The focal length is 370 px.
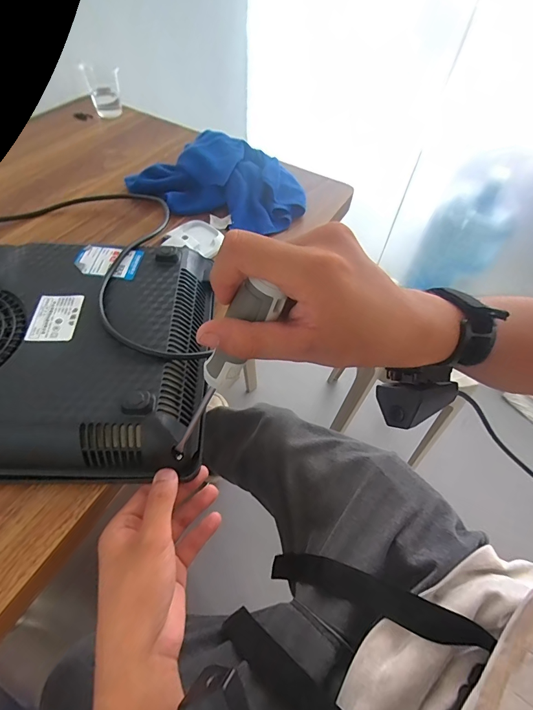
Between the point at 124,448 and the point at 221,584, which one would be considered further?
the point at 221,584

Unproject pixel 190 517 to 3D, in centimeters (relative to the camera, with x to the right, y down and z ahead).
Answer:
(-6.5, 13.8, 31.1)

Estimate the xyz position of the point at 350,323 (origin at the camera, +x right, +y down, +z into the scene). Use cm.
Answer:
(4.3, -1.6, 18.7)

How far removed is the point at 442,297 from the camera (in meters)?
0.247

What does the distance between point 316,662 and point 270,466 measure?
249 millimetres

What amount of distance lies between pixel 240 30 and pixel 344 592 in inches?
64.55

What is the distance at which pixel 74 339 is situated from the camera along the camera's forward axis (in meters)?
0.336

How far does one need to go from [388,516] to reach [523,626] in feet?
0.632

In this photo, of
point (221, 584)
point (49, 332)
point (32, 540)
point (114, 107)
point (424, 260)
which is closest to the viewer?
point (32, 540)

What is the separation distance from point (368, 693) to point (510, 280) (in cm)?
123.8

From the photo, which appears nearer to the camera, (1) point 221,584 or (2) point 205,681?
(2) point 205,681

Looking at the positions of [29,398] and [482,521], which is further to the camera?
[482,521]

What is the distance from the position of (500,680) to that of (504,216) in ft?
4.090

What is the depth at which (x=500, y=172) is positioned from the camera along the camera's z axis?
1.097 meters

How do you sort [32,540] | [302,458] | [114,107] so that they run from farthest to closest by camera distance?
[114,107]
[302,458]
[32,540]

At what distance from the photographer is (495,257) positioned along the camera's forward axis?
118.8 cm

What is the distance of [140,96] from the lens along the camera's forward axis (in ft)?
4.543

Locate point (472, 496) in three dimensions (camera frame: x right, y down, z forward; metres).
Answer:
(0.659, 0.454, 1.170)

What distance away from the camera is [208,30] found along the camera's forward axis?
125.2 centimetres

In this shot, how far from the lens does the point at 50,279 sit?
1.236 feet

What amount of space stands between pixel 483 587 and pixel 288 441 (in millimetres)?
289

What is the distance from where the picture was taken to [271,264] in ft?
0.554

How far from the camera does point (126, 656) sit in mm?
214
